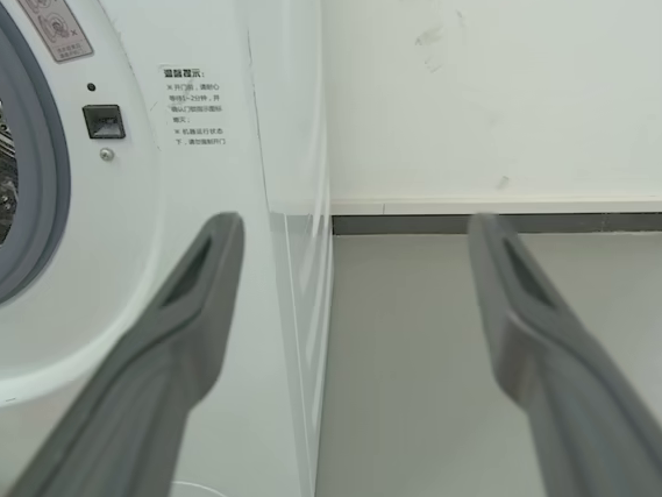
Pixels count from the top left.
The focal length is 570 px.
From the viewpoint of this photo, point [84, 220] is 40 cm away.
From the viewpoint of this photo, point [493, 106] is 92 cm away.
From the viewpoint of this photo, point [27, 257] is 42 cm away.
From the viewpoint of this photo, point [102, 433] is 7 cm away.
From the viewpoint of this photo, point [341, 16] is 85 cm away.
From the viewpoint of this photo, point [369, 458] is 71 cm away.
